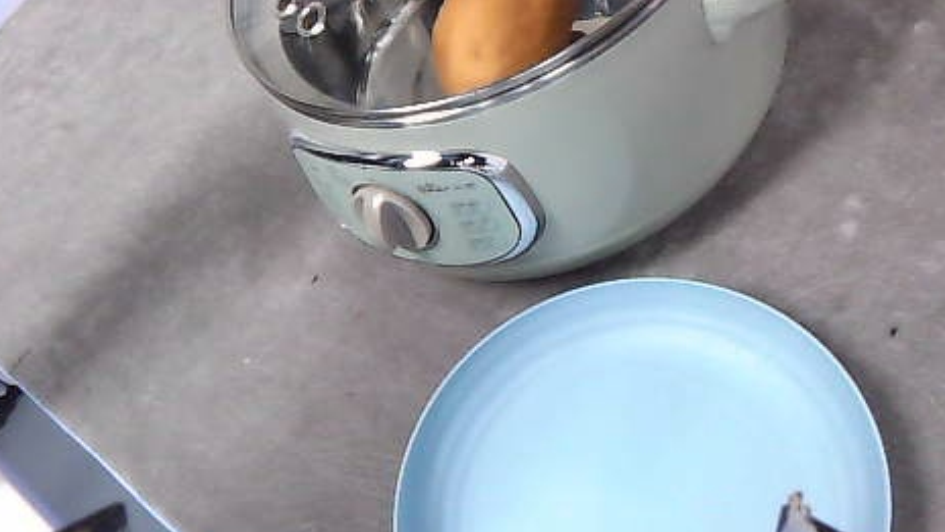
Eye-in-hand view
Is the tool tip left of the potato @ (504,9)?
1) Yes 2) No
1
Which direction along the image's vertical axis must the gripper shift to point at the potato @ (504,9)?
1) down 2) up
2
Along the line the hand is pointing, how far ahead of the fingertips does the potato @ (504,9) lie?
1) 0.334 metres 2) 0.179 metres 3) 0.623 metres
1
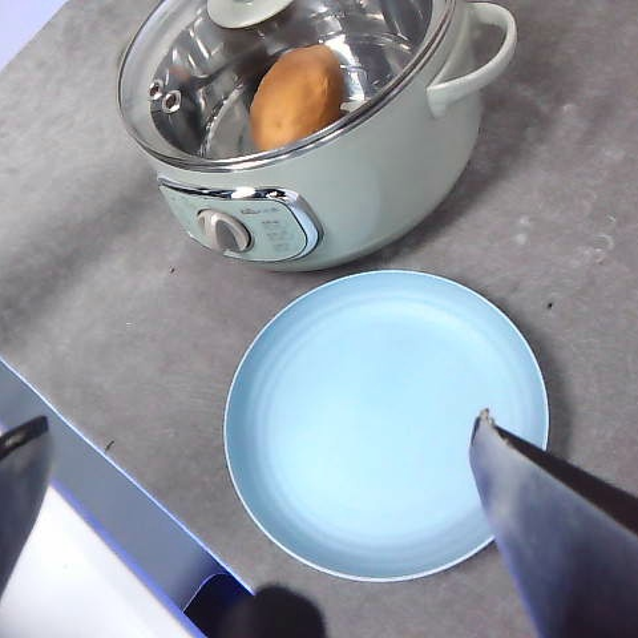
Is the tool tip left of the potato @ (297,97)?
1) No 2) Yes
2
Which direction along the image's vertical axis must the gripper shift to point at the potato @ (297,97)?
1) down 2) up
2
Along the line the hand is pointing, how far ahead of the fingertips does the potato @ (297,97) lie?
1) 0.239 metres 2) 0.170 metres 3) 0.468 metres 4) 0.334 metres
4
